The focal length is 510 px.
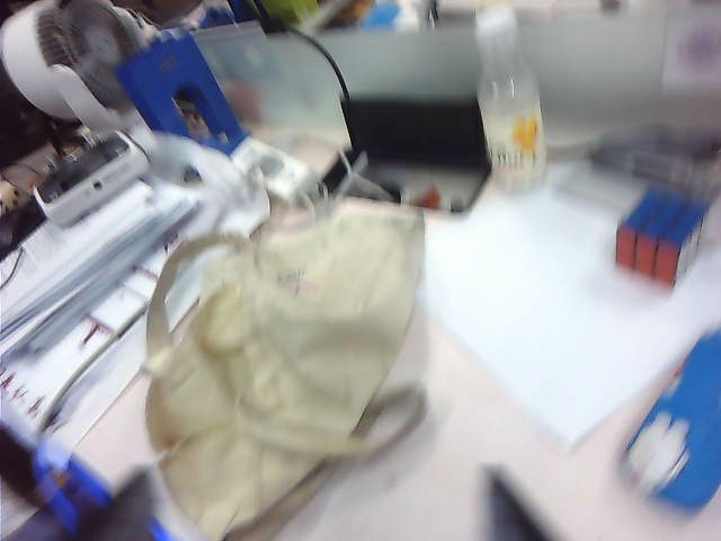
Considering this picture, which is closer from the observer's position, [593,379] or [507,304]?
[593,379]

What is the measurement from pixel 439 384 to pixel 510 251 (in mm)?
177

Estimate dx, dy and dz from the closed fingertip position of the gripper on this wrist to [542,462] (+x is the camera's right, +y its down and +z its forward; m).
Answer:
(0.151, 0.120, 0.321)

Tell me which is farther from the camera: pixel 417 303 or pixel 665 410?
pixel 417 303

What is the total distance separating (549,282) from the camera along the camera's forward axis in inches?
20.78

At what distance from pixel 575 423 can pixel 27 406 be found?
0.635 metres

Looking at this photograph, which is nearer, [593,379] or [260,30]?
[593,379]

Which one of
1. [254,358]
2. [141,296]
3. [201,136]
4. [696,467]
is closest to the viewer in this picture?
[696,467]

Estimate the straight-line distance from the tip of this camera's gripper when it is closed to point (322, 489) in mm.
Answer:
403

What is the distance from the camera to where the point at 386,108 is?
0.710m

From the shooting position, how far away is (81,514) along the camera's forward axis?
20.92 inches

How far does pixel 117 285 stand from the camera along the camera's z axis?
0.732m

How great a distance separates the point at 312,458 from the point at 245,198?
41.9 centimetres

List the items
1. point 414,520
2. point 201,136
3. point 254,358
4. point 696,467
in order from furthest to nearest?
point 201,136 → point 254,358 → point 414,520 → point 696,467

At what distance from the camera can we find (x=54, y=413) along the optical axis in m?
0.632

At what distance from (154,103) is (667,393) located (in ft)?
2.683

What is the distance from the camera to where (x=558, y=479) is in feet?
1.328

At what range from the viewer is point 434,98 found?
2.200 feet

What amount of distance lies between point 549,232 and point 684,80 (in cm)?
19.7

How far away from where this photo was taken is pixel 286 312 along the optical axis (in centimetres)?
52.7

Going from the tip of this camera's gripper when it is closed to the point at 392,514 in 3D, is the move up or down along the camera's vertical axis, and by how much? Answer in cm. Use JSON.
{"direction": "down", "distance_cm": 16.8}

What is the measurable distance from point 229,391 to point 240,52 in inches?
23.11

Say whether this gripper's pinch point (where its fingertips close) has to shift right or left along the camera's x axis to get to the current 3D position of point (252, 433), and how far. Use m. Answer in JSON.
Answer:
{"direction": "left", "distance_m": 0.097}

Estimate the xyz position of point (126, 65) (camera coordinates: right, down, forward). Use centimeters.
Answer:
(-37.3, -31.5, 80.0)

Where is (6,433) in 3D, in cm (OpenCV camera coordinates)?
(-45.2, 20.6, 64.1)

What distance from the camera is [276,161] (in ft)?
2.533

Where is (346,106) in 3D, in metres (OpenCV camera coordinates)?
(-0.030, -0.237, 0.750)
